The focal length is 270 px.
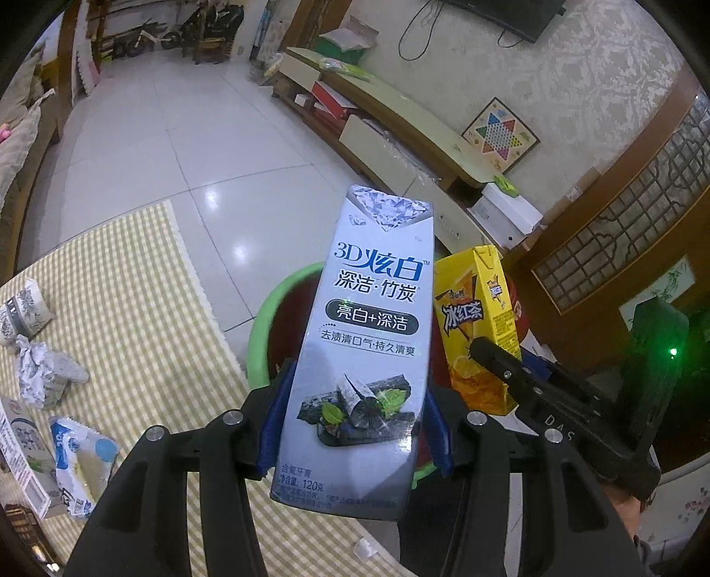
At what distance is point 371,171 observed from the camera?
1184 mm

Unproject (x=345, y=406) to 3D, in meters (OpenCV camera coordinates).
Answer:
(-0.003, 0.036, 0.087)

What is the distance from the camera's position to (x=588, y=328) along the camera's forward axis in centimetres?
97.4

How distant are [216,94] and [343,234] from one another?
204.3cm

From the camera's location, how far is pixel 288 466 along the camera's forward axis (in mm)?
75

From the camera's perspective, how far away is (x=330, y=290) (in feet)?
0.36

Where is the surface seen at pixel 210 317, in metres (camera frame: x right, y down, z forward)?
(-0.139, 0.017, 0.235)

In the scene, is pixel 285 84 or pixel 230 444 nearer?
pixel 230 444

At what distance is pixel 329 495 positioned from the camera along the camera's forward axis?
0.07m

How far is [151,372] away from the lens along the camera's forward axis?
186mm

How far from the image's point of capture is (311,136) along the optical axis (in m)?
1.33

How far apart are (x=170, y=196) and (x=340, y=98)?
92.4cm

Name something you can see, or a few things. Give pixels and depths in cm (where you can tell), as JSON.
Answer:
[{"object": "toothpaste box", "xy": [362, 355], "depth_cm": 9.7}, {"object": "green-rimmed bin", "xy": [262, 329], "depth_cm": 21.5}, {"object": "milk carton", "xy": [25, 462]}, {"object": "desk", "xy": [147, 311], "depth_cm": 20.8}]

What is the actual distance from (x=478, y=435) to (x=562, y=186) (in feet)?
4.40

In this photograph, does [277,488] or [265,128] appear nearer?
[277,488]

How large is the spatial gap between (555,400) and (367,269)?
119 mm

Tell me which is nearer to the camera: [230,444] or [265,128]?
[230,444]

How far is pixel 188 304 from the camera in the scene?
231 millimetres
